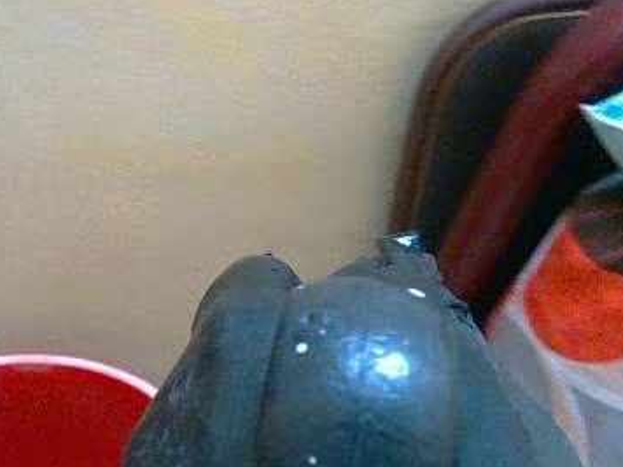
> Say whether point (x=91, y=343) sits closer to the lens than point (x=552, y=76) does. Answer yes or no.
No.
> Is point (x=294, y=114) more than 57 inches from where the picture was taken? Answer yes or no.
No.
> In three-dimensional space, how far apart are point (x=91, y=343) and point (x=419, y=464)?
That's roughly 27.9 inches.
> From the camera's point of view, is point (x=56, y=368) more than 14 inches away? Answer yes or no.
Yes.
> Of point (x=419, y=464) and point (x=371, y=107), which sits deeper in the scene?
The farther one is point (x=371, y=107).
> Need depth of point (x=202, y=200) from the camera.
The camera is 24.7 inches from point (x=202, y=200).
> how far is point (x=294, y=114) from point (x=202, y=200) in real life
I'd say 4.5 inches.
